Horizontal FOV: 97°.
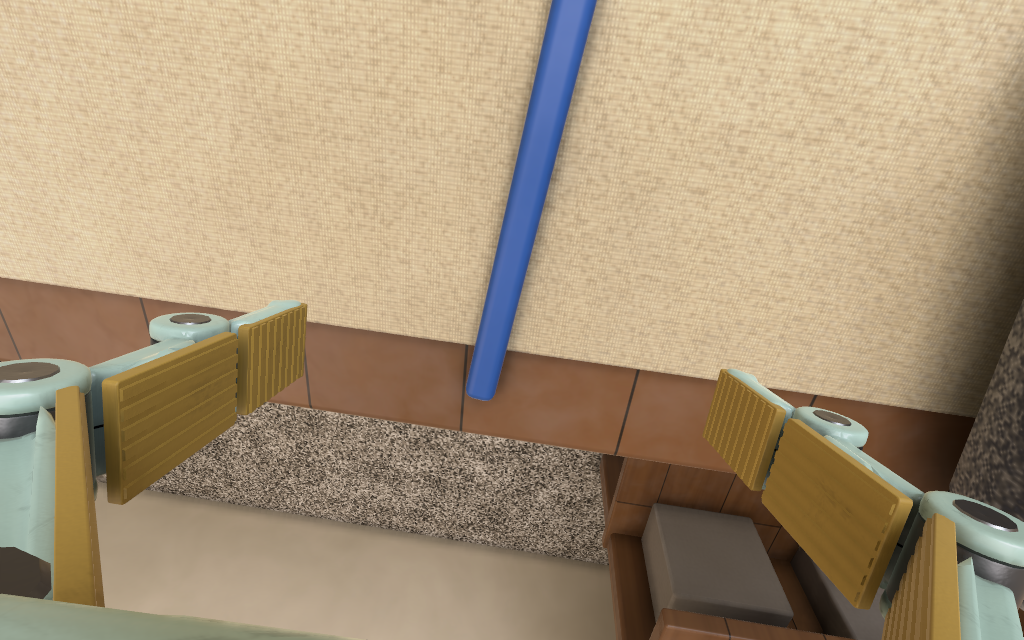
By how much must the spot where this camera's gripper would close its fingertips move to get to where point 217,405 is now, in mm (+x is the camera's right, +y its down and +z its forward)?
(-90, 4, -58)

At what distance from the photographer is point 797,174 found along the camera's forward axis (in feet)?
0.95

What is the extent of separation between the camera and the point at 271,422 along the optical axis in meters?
1.42

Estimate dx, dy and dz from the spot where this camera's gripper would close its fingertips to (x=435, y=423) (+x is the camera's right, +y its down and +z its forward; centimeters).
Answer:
(-6.9, 7.1, 21.5)

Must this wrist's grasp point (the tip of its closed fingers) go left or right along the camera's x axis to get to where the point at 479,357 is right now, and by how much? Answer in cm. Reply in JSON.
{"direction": "left", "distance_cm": 2.5}

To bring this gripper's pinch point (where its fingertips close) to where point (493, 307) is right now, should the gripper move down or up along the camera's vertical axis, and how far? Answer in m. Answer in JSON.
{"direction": "up", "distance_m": 0.031}

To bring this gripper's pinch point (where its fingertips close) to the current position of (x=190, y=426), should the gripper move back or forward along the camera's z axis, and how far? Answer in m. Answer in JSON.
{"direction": "back", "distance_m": 0.069}

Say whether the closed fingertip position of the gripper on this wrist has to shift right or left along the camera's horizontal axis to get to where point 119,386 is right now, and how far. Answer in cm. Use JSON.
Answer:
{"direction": "left", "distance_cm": 8.8}

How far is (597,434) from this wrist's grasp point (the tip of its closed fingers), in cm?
22.9

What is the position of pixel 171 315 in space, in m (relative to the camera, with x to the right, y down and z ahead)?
(-0.110, -0.001, 0.148)

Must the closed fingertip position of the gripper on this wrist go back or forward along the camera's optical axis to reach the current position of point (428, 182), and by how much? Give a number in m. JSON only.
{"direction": "forward", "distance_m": 0.116}

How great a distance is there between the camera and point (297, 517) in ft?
5.20

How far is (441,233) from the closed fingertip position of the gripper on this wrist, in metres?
0.16

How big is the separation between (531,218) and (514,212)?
0.01m

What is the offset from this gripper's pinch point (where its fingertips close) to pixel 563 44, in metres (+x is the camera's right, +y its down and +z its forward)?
(0.030, -0.178, 0.062)

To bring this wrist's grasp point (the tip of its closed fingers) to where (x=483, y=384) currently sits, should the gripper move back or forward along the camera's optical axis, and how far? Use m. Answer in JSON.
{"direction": "forward", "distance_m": 0.167}

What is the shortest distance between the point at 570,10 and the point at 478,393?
26.5 cm

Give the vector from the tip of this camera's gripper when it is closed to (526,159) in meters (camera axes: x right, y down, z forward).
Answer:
(0.009, -0.123, 0.091)

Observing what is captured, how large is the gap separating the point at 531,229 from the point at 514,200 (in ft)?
0.07

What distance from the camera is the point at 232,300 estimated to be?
371mm
